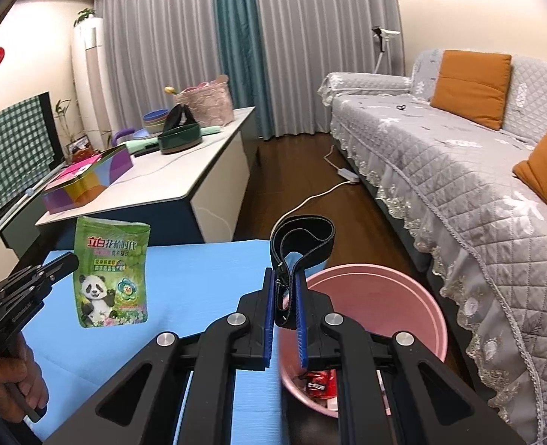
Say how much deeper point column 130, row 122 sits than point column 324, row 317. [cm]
185.4
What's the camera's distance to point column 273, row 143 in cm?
197.7
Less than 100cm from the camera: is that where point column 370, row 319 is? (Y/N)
Y
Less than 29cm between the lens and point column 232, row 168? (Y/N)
N
